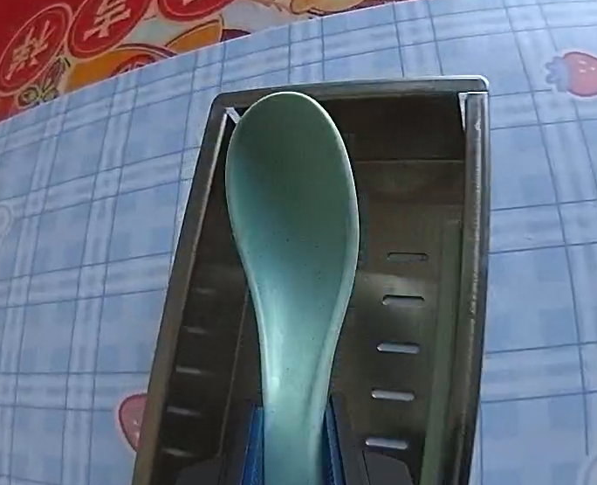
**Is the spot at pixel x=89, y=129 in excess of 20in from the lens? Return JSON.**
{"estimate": false}

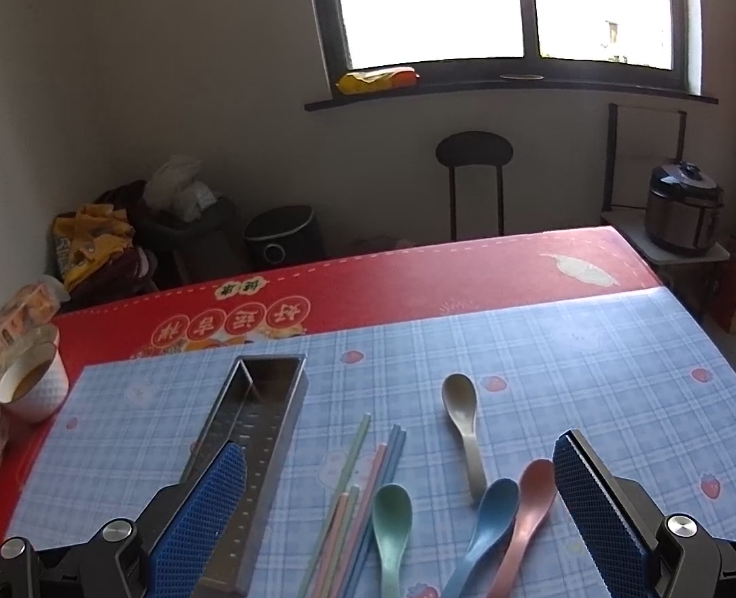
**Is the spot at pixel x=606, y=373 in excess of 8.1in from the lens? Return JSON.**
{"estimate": true}

